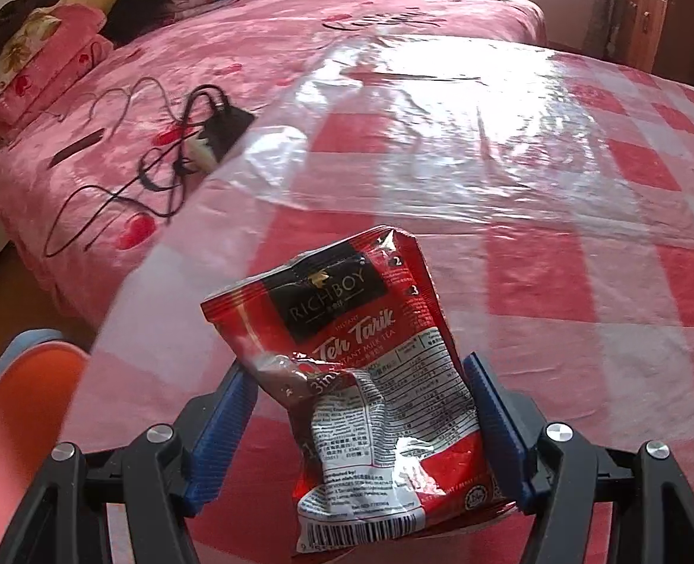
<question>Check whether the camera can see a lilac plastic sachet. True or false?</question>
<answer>False.</answer>
<question>Locate the pink bed with one point.</question>
<answer>(223, 75)</answer>
<question>Range to the spot at (577, 317) in centimetres?</question>
<answer>~13.6 cm.</answer>
